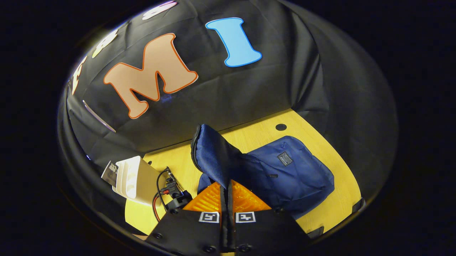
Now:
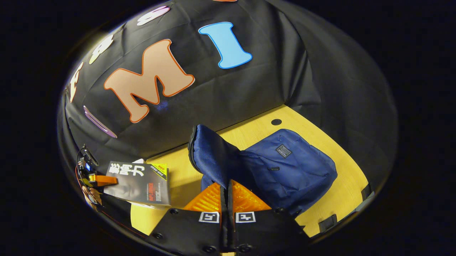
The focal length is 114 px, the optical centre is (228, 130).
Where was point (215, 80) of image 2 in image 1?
[220, 78]
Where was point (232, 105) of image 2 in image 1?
[236, 106]
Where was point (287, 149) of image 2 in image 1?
[289, 158]
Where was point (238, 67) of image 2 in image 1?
[246, 66]
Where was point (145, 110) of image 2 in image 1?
[145, 106]
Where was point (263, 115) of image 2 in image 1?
[268, 118]
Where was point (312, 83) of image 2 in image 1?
[322, 89]
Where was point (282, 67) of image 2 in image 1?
[293, 69]
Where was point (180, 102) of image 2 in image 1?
[181, 99]
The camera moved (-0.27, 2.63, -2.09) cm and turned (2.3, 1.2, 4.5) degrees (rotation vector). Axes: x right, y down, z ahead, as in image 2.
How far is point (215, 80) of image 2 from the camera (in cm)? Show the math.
Match in image 1: (220, 78)
Lens distortion: too large to triangulate
Estimated depth ≈ 38.2 cm
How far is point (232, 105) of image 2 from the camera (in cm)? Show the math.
Match in image 1: (236, 106)
Lens distortion: too large to triangulate
Estimated depth ≈ 46.5 cm
